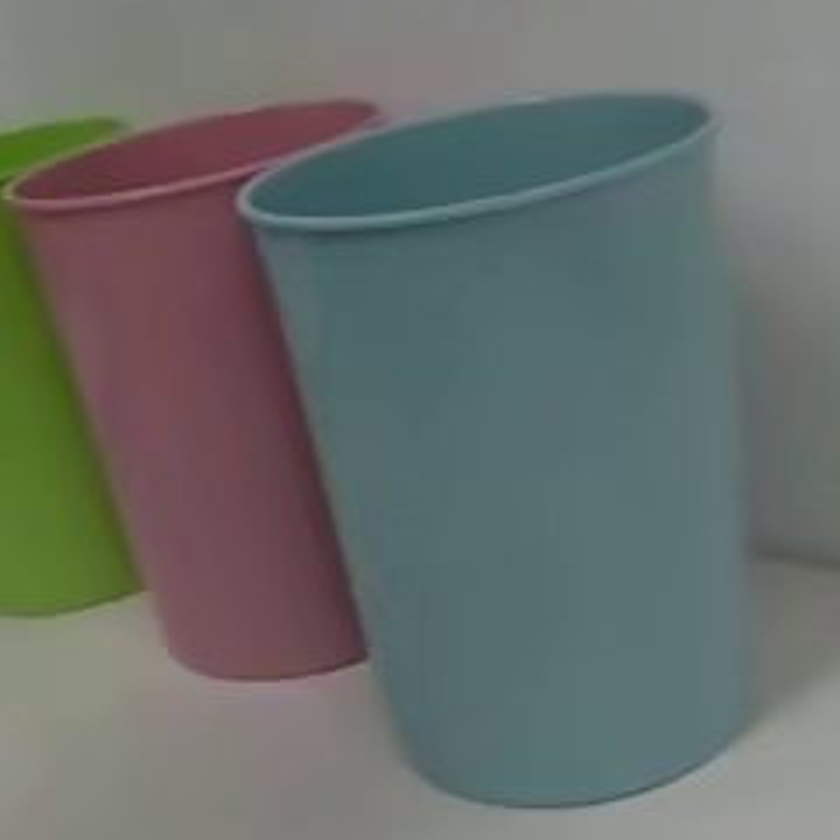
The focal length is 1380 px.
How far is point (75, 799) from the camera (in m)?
0.558
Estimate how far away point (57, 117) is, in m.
0.775
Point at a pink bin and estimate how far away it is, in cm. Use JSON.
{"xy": [211, 393], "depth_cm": 54.3}
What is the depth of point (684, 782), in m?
0.498
